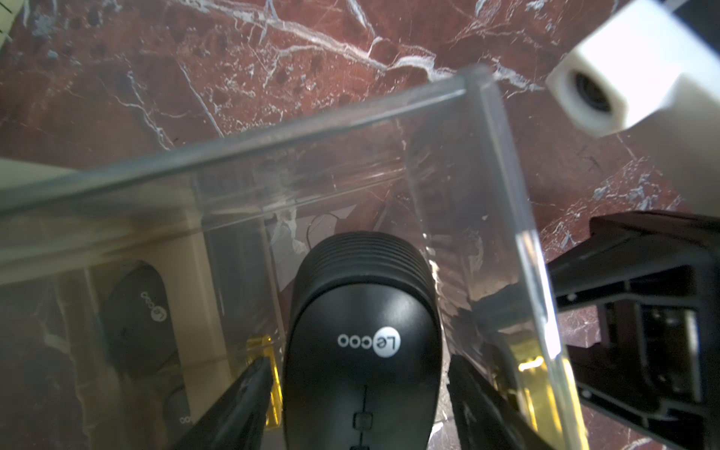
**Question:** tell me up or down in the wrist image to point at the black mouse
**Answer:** Up.

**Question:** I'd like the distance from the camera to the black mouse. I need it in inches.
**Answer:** 3 inches.

